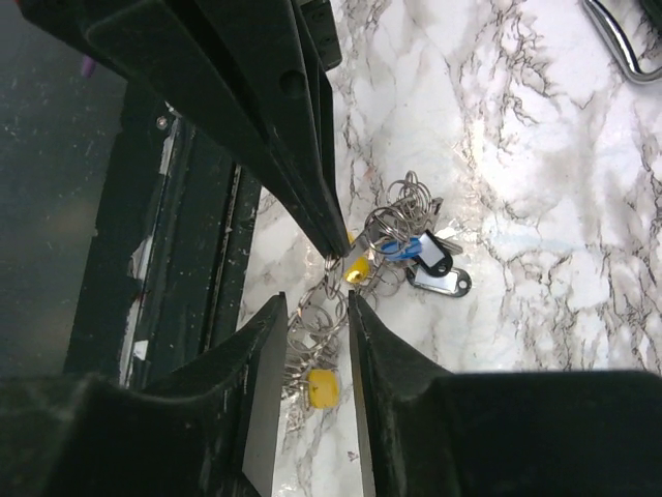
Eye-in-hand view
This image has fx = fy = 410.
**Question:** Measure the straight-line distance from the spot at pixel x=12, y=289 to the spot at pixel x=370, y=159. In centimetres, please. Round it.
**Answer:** 35 cm

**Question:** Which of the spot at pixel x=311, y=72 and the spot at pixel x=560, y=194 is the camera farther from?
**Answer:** the spot at pixel x=560, y=194

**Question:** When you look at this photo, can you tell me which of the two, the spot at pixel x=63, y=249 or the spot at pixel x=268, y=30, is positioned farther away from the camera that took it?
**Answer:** the spot at pixel x=63, y=249

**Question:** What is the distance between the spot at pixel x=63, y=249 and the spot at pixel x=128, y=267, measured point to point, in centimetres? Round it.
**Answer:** 7 cm

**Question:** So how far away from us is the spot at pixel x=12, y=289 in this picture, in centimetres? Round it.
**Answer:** 38 cm

